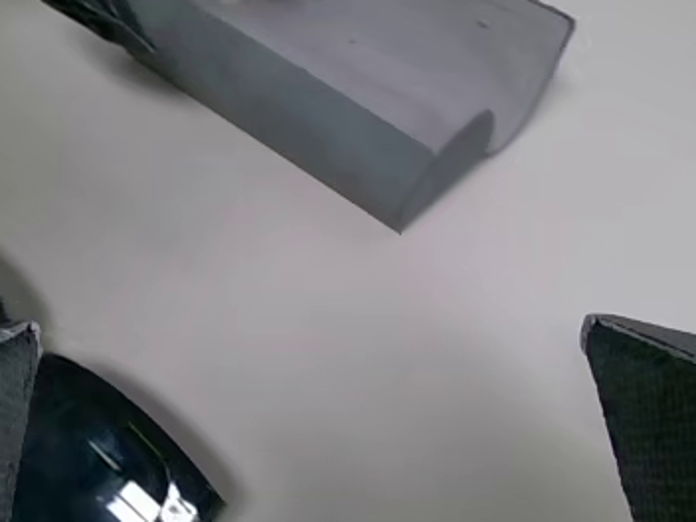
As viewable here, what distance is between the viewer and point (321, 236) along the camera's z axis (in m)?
0.277

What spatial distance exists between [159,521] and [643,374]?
5.01 inches

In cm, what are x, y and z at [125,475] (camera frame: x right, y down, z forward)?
(-5.5, 5.3, 18.6)

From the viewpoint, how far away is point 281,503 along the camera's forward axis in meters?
0.206

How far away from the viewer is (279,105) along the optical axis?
297 millimetres

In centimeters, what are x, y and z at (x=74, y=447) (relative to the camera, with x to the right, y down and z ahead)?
(-6.9, 4.8, 19.0)

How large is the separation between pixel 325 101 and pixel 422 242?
6.2 centimetres

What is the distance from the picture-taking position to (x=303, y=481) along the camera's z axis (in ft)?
0.691

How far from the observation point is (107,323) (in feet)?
0.787

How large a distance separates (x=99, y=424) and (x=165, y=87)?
177 millimetres

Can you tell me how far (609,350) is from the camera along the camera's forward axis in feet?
0.332

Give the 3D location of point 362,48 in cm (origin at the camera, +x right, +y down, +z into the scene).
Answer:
(0.6, -9.6, 36.2)

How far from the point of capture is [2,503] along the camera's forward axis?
84 mm

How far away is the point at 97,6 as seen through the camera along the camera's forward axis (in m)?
0.274

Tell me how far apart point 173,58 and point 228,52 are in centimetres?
2.7

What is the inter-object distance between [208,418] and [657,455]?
0.153 meters

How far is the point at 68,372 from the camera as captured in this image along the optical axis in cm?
20.4
